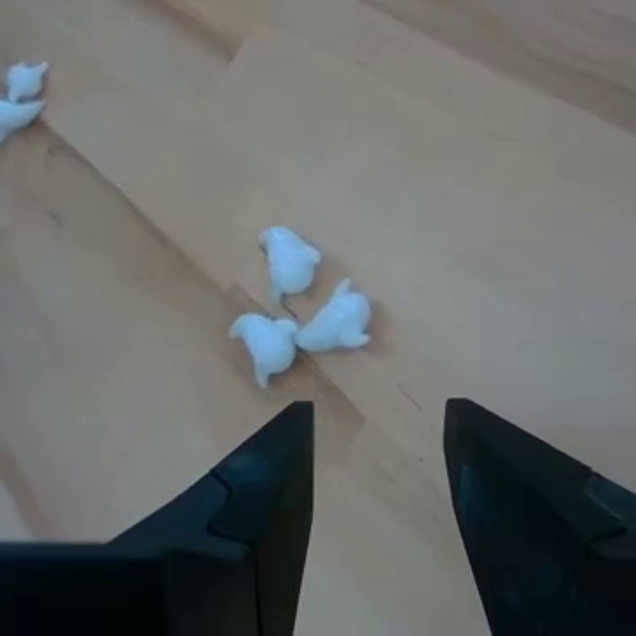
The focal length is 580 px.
Question: How far in front of the end effector tip, along its axis, is the small white trinket at [264, 334]?
Answer: ~8.1 cm.

Question: right shift needed to reach the small white trinket at [264, 334]? Reply YES or NO.
Answer: NO.

